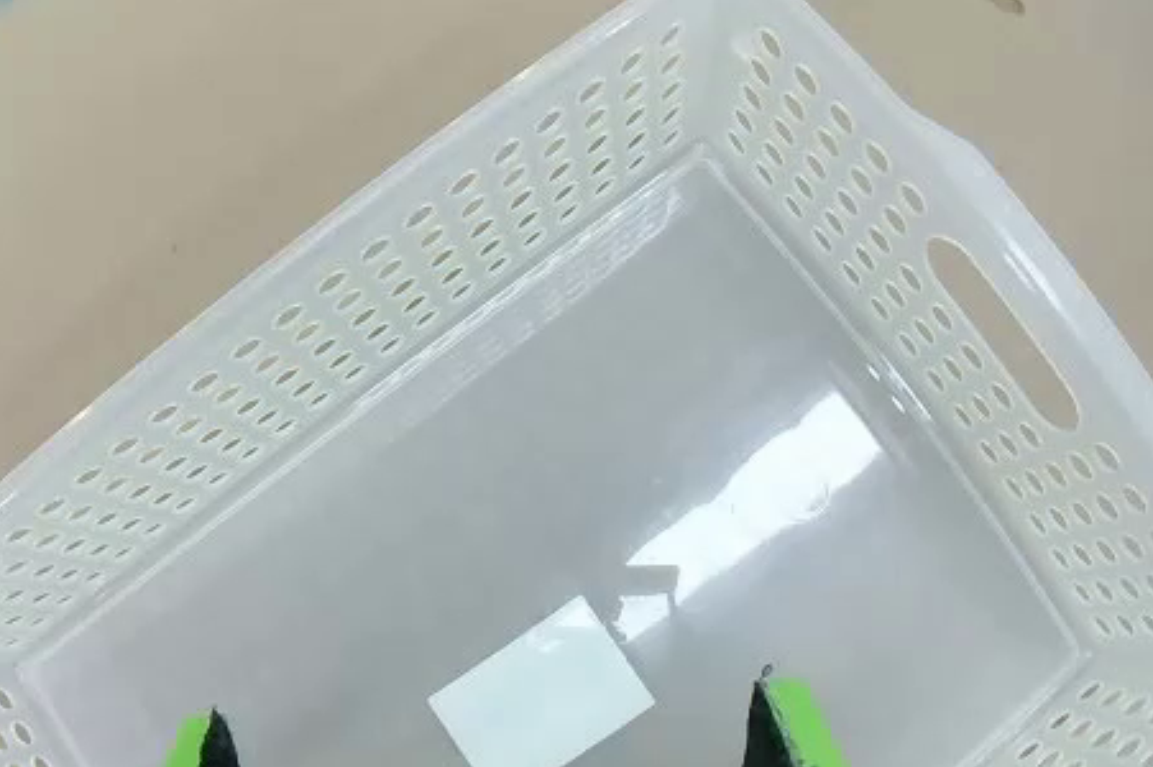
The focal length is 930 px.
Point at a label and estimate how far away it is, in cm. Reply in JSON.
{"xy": [535, 704], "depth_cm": 23.7}
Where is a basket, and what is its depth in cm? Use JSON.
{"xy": [410, 295], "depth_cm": 22.7}
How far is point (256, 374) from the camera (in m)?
0.212
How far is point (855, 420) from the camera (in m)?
0.234
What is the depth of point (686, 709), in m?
0.231
